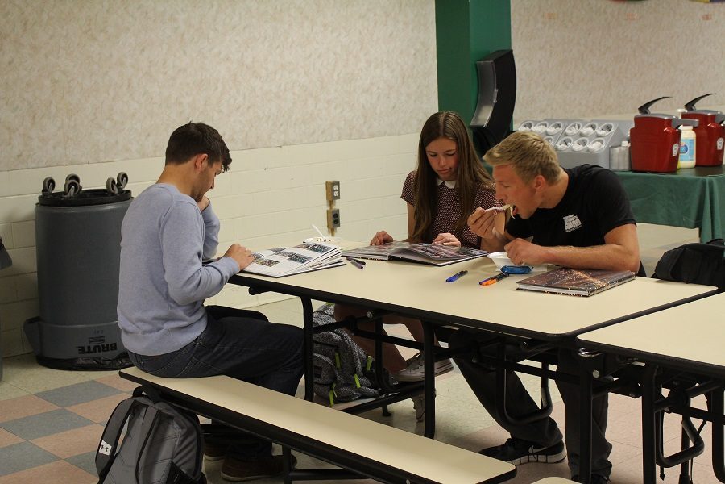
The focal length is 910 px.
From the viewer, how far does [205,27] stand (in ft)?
19.0

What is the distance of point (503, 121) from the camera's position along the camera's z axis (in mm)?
6434

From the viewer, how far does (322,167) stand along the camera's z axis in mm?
6469

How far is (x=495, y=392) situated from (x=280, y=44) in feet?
11.8

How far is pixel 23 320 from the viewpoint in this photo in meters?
5.21

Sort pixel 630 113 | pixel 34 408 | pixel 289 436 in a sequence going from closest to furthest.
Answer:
pixel 289 436 → pixel 34 408 → pixel 630 113

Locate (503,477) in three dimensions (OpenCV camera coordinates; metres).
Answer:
(0.35, 0.59, 2.26)

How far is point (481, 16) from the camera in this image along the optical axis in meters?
6.40

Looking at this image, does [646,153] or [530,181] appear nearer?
[530,181]

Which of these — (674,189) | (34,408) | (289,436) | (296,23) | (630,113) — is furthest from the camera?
(630,113)

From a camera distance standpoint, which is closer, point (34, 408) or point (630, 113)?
point (34, 408)

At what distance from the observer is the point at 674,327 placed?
93.8 inches

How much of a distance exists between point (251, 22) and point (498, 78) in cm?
174

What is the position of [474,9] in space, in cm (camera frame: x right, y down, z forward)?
(78, -162, 634)

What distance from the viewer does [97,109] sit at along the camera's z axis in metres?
5.38

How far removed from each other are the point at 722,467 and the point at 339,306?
1.65 metres

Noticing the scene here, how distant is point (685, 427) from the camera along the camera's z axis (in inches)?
109

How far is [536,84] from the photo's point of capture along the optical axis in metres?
8.05

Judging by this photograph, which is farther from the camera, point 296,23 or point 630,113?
point 630,113

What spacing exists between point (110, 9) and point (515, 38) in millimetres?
3749

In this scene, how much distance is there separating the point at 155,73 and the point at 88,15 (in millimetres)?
525

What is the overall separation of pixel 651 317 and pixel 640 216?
3031 mm

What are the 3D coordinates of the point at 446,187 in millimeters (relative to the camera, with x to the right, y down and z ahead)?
(362, -234, 3904)
